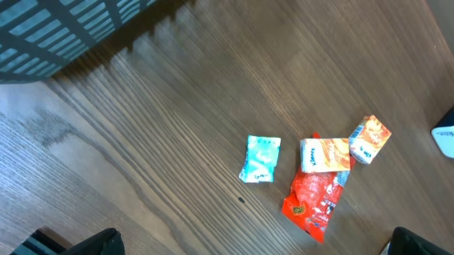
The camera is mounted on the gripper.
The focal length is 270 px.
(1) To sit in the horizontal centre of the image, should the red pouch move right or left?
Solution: left
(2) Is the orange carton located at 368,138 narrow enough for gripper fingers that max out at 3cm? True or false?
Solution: False
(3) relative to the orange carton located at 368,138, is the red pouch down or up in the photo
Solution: down
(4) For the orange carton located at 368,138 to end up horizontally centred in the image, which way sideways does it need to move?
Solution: left
